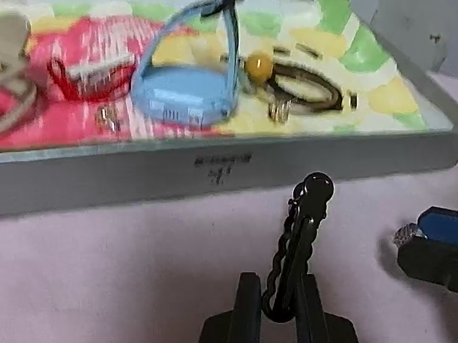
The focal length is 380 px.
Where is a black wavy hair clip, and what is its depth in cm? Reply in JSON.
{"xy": [298, 241], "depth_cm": 13.3}
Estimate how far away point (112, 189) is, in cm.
13.8
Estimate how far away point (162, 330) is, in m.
0.120
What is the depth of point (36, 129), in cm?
15.8
